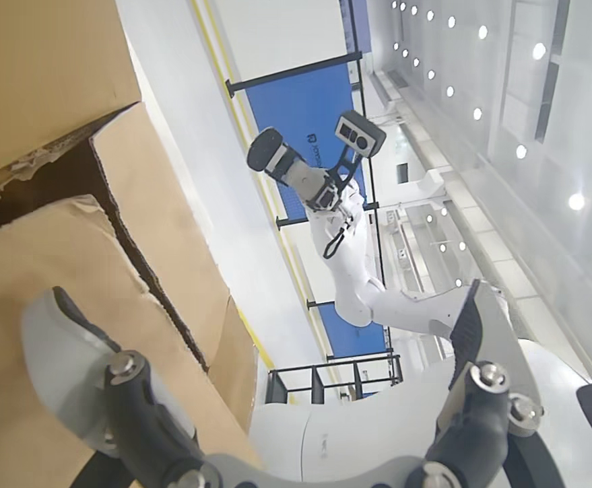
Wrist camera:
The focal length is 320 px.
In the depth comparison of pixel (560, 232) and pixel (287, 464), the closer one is pixel (287, 464).
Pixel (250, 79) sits 2.77 meters from the camera.
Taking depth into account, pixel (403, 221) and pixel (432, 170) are 1.08 meters apart.
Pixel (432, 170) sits 5.99 meters from the camera.
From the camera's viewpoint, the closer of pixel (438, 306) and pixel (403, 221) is pixel (438, 306).
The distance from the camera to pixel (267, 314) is 3.09 meters.
